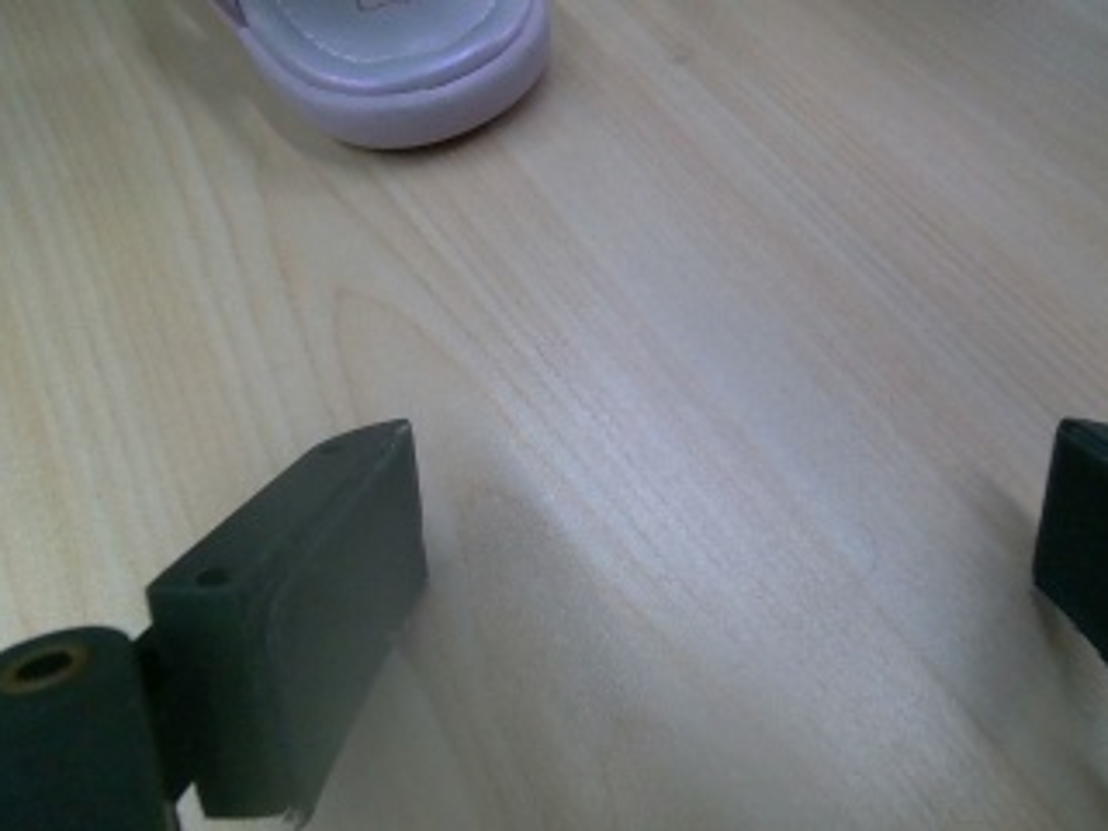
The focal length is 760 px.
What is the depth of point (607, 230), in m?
0.130
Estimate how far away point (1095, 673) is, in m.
0.095
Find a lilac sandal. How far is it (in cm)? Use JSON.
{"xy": [403, 70], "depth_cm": 12.8}
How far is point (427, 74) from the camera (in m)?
0.128
